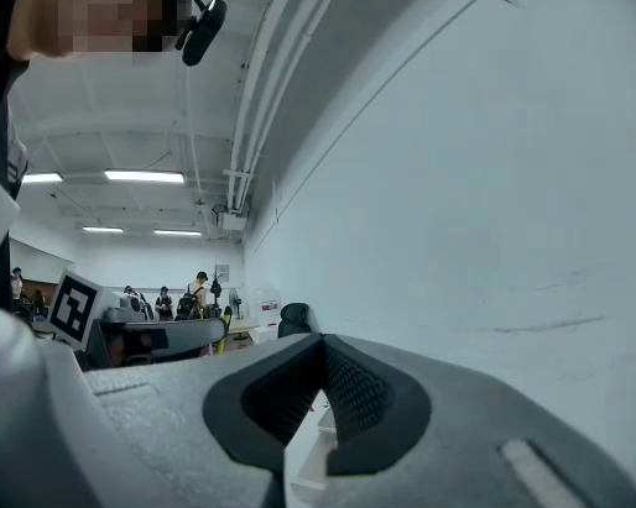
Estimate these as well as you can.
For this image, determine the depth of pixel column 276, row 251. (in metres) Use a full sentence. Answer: From the lens, pixel column 276, row 251 is about 2.275 metres away.
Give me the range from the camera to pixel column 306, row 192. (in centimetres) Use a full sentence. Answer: Looking through the camera, pixel column 306, row 192 is about 149.7 centimetres away.
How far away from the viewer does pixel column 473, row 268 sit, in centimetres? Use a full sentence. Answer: Looking through the camera, pixel column 473, row 268 is about 43.6 centimetres away.
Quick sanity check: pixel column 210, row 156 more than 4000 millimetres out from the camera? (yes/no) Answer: no
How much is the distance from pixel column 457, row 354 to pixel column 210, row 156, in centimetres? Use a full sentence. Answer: As the crow flies, pixel column 457, row 354 to pixel column 210, row 156 is 387.1 centimetres.
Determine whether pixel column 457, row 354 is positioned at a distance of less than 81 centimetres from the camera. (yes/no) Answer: yes
